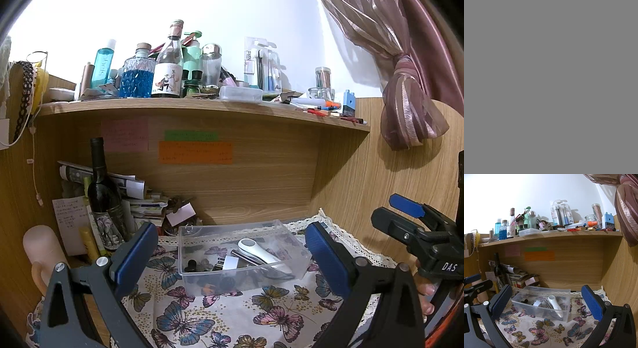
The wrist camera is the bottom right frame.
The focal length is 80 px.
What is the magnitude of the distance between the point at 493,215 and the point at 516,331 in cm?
89.4

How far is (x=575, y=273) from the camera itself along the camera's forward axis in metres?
0.511

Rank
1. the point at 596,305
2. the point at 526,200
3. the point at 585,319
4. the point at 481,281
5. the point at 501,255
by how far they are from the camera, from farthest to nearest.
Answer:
the point at 501,255, the point at 526,200, the point at 481,281, the point at 585,319, the point at 596,305

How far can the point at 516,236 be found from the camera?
1.055 ft

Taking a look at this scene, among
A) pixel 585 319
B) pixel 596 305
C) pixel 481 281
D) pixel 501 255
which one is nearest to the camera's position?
pixel 596 305

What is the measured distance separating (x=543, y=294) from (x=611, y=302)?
401 mm

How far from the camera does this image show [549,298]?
0.390 metres

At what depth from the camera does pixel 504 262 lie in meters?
0.599

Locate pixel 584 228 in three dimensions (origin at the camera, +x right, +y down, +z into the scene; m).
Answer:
(0.116, -0.114, 0.257)

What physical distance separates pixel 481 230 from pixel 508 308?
0.847 meters

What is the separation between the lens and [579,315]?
0.292 m

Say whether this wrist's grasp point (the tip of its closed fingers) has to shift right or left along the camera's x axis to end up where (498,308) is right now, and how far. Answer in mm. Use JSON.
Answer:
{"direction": "left", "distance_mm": 49}

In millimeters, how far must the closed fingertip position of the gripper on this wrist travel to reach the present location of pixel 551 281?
437

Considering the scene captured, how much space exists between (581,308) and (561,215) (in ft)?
1.655

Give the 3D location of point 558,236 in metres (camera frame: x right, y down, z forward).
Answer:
(0.026, -0.088, 0.290)

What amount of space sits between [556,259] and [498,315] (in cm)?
47.1

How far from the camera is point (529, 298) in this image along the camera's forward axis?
17.77 inches

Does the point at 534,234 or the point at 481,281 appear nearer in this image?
the point at 534,234

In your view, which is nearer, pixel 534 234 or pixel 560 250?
pixel 534 234

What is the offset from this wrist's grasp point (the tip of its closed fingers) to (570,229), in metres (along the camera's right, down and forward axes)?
(0.077, -0.152, 0.147)

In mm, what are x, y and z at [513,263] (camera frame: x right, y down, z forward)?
(-285, 21, 585)

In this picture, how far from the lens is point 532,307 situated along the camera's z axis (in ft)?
0.951

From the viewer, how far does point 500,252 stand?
1.925 ft

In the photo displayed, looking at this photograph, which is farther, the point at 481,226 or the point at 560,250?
the point at 481,226

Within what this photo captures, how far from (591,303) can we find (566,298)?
401 millimetres

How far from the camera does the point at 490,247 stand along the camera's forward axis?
501 mm

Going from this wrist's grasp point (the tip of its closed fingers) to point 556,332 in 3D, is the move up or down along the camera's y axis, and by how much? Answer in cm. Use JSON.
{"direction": "down", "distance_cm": 22.5}
